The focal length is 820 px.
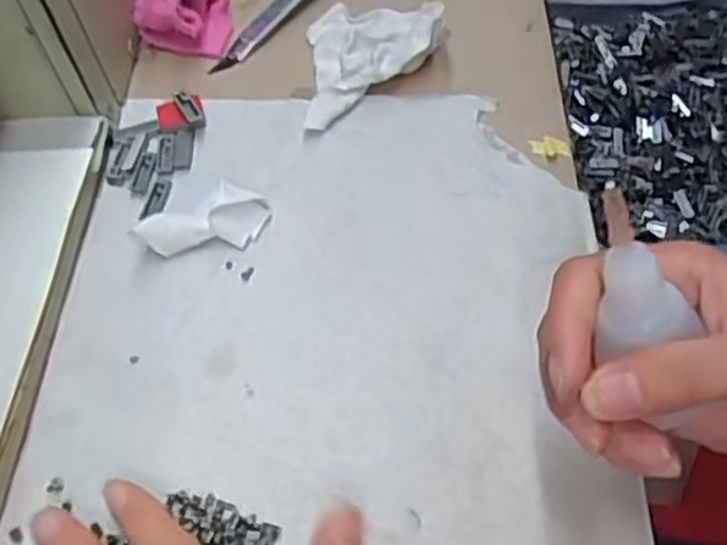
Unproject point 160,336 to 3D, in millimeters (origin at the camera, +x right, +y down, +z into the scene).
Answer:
(-82, 26, 336)

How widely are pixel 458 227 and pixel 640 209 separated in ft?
1.069

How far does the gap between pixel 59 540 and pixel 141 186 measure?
0.167 meters

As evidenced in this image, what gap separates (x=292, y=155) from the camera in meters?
0.389

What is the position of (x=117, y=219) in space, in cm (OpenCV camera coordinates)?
(-11.1, -2.4, 37.6)

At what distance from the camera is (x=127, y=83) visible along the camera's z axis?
0.422 meters

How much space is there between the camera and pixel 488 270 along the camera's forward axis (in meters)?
0.342

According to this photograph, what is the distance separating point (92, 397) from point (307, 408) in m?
0.085

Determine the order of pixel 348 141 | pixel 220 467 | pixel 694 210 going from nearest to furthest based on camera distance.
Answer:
pixel 220 467 → pixel 348 141 → pixel 694 210

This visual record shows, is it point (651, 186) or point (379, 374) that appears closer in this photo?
point (379, 374)

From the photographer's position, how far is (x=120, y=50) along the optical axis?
0.423 m

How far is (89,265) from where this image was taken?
363mm

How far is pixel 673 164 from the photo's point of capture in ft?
2.147

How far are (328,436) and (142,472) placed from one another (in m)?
0.068

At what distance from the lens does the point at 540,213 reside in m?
0.354

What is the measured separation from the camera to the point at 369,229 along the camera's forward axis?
0.358 m

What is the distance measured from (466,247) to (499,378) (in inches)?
2.47

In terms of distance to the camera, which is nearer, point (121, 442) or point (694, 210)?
point (121, 442)

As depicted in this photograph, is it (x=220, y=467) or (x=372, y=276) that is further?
(x=372, y=276)

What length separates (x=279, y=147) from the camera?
0.394m

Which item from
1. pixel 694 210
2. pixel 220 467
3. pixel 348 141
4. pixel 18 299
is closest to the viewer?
pixel 220 467

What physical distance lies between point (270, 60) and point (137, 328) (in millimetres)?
171

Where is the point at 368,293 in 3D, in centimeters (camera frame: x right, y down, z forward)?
(0.2, 0.9, 34.1)
